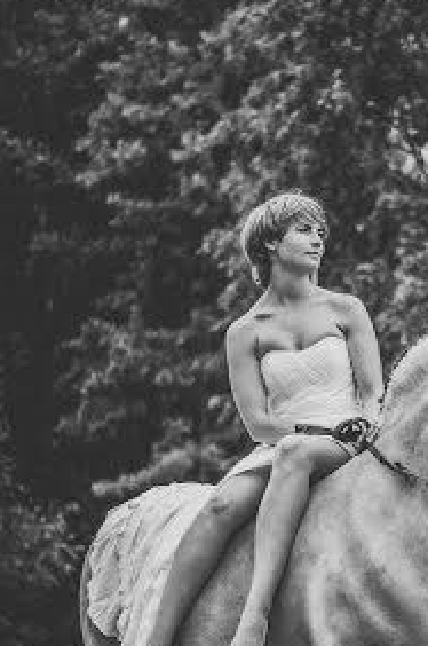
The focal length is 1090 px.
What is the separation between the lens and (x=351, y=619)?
397cm

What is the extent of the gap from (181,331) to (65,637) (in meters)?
5.39

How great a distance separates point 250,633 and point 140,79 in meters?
14.8

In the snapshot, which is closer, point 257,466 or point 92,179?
point 257,466

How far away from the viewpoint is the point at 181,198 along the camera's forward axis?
17.2m

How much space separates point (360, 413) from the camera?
4.55 m

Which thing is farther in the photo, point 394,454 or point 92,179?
point 92,179

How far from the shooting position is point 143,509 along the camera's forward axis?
18.5 ft

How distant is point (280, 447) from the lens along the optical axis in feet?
14.4

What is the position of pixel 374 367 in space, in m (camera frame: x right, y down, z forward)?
(0.71, 0.20, 4.75)

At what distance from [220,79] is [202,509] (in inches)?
498

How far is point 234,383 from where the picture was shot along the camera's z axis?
4.75m

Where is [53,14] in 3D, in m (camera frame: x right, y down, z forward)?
(-2.87, -5.56, 20.62)

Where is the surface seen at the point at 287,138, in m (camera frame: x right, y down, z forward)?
(0.80, -1.97, 11.88)

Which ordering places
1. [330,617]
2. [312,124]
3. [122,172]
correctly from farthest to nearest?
[122,172]
[312,124]
[330,617]

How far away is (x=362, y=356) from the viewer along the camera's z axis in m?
4.75

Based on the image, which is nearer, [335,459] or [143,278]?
[335,459]

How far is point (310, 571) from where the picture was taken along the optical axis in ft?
13.9

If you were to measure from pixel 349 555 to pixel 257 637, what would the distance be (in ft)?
1.57

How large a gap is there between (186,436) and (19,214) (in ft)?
21.6

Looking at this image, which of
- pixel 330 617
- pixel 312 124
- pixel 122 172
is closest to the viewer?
pixel 330 617

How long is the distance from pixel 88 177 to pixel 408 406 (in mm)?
13998

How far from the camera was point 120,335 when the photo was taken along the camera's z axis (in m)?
16.9
